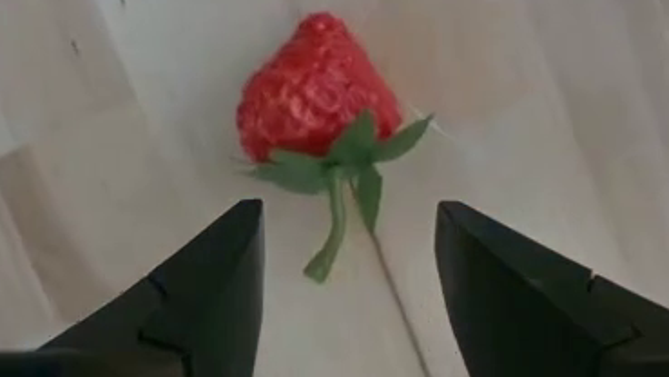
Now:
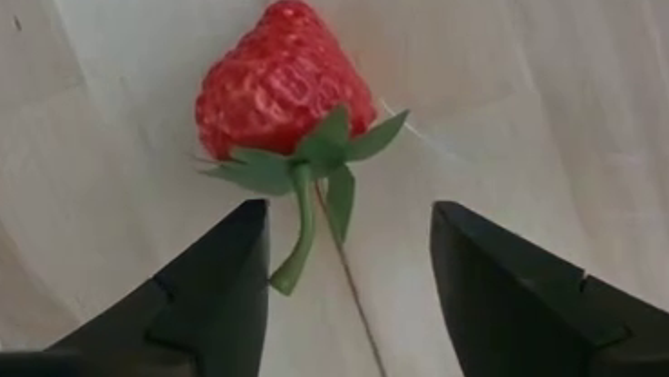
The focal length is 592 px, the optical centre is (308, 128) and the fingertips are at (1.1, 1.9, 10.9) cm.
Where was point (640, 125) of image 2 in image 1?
[660, 122]
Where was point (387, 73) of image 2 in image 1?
[414, 77]
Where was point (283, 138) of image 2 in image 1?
[316, 142]
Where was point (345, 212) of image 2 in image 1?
[373, 208]
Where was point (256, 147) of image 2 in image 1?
[292, 150]
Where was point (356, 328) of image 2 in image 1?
[391, 313]
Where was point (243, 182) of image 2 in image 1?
[280, 181]
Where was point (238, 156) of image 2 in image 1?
[275, 158]
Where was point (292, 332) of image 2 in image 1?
[325, 317]
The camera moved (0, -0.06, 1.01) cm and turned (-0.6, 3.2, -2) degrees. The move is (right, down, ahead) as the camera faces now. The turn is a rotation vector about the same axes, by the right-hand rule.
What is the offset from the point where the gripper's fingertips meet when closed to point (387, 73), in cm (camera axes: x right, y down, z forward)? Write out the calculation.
Same point in image 1: (414, 77)
Lens distortion: small
Corrected for the turn = (414, 77) rotated by (0.6, -3.2, 2) degrees = (382, 74)
Parallax in x = 382 − 387 = -5 px, too small to triangulate
Depth ≈ 12.2 cm
Right of the camera = (x − centre x) × depth / focal length = (387 − 308) × 12.2 / 592 = 1.6 cm
Down from the camera = (y − centre y) × depth / focal length = (73 − 128) × 12.2 / 592 = -1.1 cm
From the fingertips = (right, down, depth) − fingertips = (1.6, -1.1, 12.2) − (1.1, 1.9, 10.9) = (0.5, -3.0, 1.3) cm
Is that point where the fingertips would close? no
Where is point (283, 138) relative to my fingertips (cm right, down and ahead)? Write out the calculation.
Same point in image 1: (316, 142)
Lens distortion: small
Corrected for the turn = (316, 142) rotated by (0.6, -3.2, 2) degrees = (283, 136)
Parallax in y = 136 − 138 = -2 px, too small to triangulate
Depth ≈ 9.6 cm
Right of the camera = (x − centre x) × depth / focal length = (283 − 308) × 9.6 / 592 = -0.4 cm
Down from the camera = (y − centre y) × depth / focal length = (138 − 128) × 9.6 / 592 = 0.2 cm
From the fingertips = (right, down, depth) − fingertips = (-0.4, 0.2, 9.6) − (1.1, 1.9, 10.9) = (-1.5, -1.7, -1.3) cm
Is that point where the fingertips would close? no
